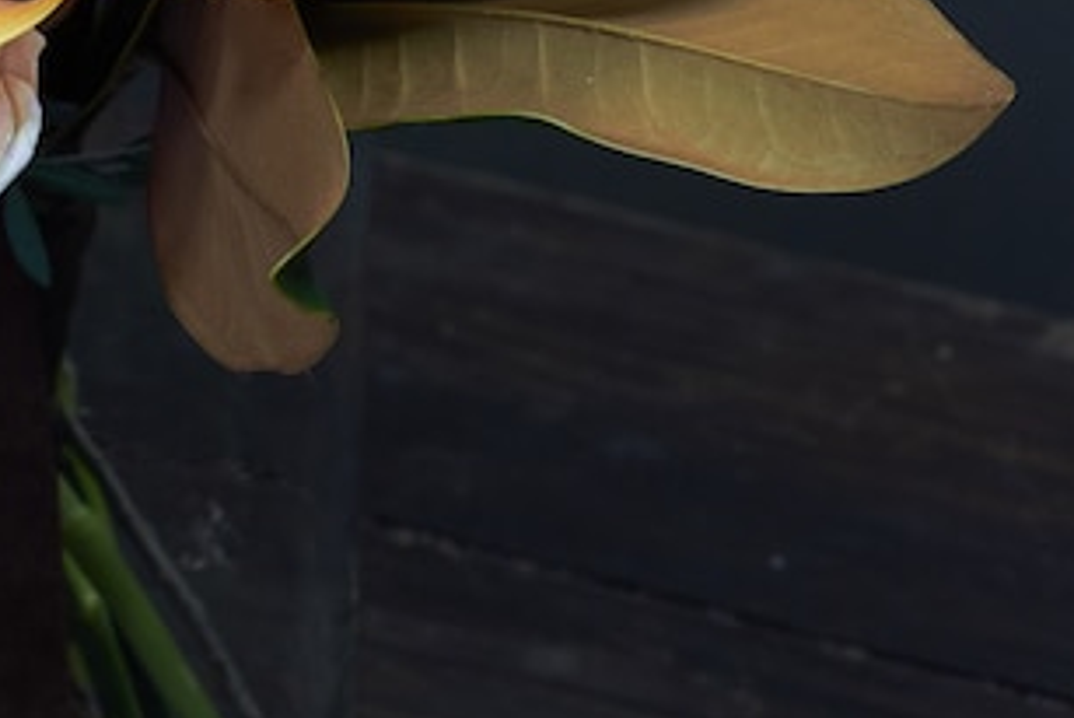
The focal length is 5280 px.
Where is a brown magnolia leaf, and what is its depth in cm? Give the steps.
Location: (669, 57)
Edge pixels: (313, 22), (1005, 85)
Size in the image = √((1005 - 313)² + (85 - 22)²) = 695 px
Actual size ≈ 12.4 cm
Distance from the camera = focal length × actual size / size in the image = 5280 × 12.4 / 695 = 94.2 cm
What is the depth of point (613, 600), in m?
1.309
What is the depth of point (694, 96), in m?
0.937
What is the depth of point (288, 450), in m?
1.133
